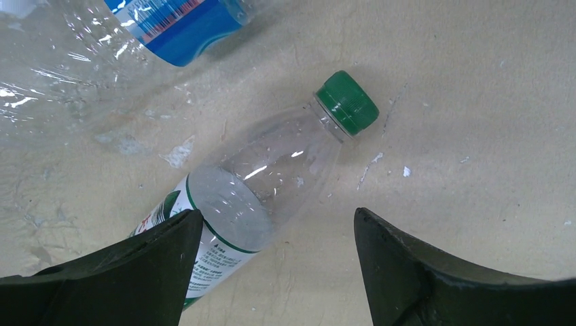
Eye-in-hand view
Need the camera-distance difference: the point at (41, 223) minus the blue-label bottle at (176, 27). 0.114 meters
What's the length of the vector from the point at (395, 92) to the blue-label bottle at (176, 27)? 0.125 meters
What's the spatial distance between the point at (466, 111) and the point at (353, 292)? 0.157 meters
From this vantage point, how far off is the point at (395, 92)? 0.177 meters
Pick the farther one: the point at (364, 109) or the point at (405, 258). The point at (364, 109)
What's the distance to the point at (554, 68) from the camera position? 0.165 meters
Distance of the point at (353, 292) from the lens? 0.233 meters
